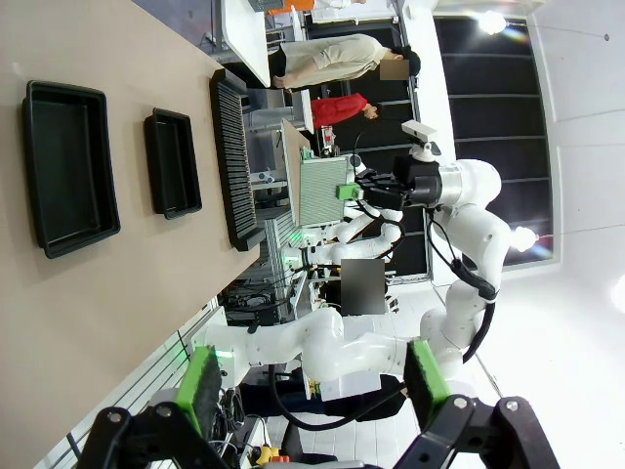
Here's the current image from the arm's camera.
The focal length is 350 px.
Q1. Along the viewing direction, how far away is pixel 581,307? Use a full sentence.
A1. Relative to the camera, pixel 581,307 sits at a depth of 365 cm.

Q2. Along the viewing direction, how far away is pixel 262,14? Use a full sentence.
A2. Relative to the camera, pixel 262,14 sits at a depth of 145 cm.

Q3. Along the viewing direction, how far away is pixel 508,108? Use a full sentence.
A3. Relative to the camera, pixel 508,108 sits at a depth of 462 cm.

